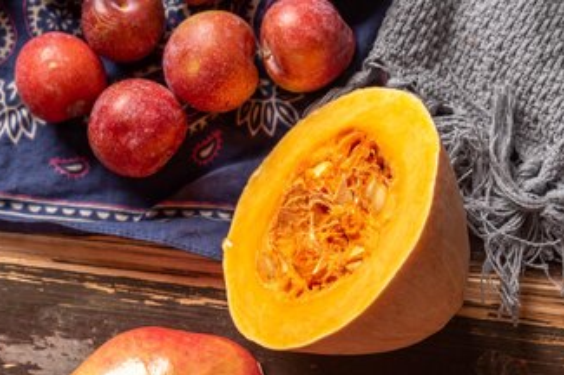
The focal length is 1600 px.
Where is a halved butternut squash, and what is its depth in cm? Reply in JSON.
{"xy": [349, 231], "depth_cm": 65.2}
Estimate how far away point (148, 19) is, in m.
0.693
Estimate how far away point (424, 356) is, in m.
0.703
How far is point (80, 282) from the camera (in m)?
0.709
